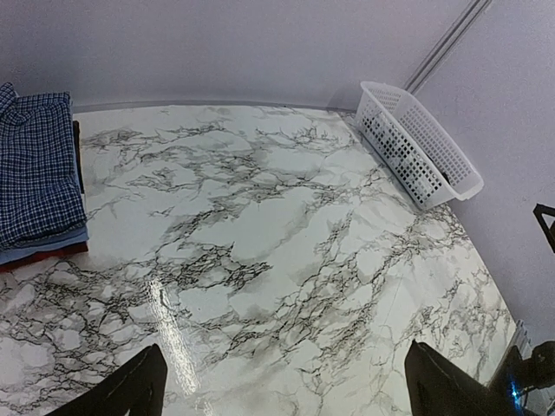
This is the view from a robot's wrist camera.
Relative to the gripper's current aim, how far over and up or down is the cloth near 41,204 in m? left by 0.221 m and up by 0.011 m
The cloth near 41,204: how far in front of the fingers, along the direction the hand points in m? 0.125 m
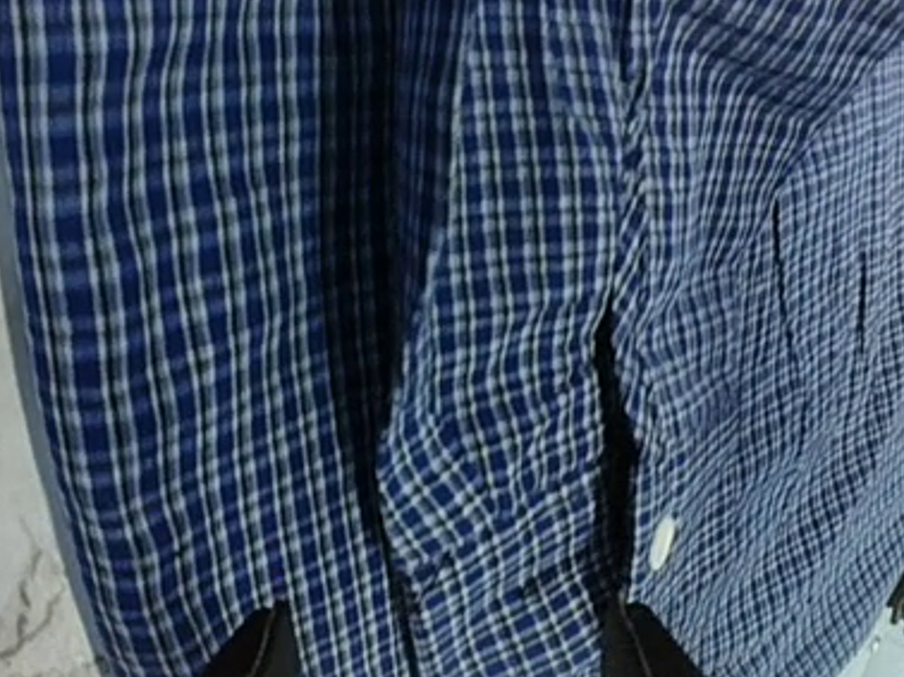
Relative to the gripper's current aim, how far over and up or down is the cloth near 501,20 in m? right by 0.009 m and up by 0.063 m
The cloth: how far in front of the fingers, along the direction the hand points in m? 0.073 m
